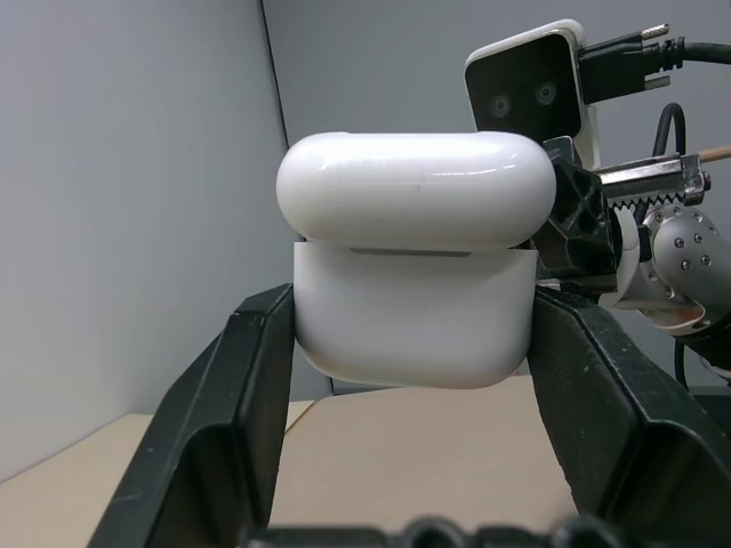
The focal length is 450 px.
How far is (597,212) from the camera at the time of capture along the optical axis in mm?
125

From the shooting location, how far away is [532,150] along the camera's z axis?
0.253ft

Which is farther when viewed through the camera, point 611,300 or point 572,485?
point 611,300

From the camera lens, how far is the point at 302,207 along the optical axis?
8.1cm

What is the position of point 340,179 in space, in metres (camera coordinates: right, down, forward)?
(-0.004, -0.017, 0.078)

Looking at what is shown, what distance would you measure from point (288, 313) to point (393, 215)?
1.28 inches

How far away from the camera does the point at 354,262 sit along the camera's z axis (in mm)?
90

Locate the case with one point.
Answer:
(411, 285)

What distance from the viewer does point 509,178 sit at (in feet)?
0.24

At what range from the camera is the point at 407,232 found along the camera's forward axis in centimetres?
8.1

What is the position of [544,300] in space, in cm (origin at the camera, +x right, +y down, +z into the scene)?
(3.6, 0.5, 9.0)

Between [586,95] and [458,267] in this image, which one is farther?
[586,95]

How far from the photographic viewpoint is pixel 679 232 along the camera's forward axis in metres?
0.23

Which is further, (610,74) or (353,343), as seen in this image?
(610,74)

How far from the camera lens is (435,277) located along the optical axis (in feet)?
0.29

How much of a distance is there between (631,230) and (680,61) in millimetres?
66

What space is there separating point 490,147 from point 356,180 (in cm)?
2.3

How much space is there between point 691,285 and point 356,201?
9.06 inches
